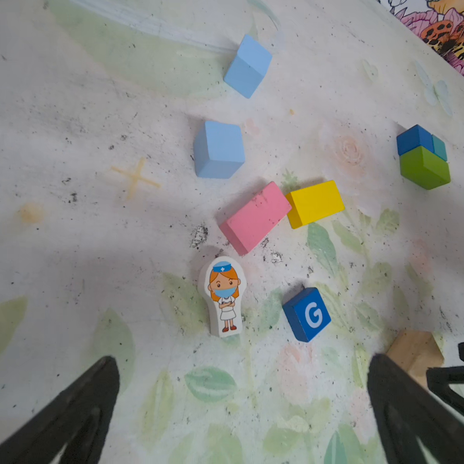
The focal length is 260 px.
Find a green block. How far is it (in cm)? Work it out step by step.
Position in the image: (425, 169)
Endpoints: (402, 155), (448, 182)
Size in pixels = √((448 − 402)² + (182 − 155)²) = 53 px
True size ≈ 6.9 cm
Depth = focal length × true size / size in pixels = 260 × 6.9 / 53 = 33.8 cm
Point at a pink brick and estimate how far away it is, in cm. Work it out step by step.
Position in the image: (250, 224)
Endpoints: (245, 205), (268, 232)
Size in pixels = √((268 − 245)² + (232 − 205)²) = 35 px
True size ≈ 2.8 cm
Depth = focal length × true size / size in pixels = 260 × 2.8 / 35 = 20.8 cm
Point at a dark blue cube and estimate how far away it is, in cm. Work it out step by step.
Position in the image: (307, 313)
Endpoints: (289, 323), (325, 306)
Size in pixels = √((325 − 289)² + (323 − 306)²) = 40 px
True size ≈ 3.3 cm
Depth = focal length × true size / size in pixels = 260 × 3.3 / 40 = 21.4 cm
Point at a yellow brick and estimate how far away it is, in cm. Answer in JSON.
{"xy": [314, 202], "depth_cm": 24.2}
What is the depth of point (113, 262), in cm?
16.6
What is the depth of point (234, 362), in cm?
18.6
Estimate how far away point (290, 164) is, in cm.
26.1
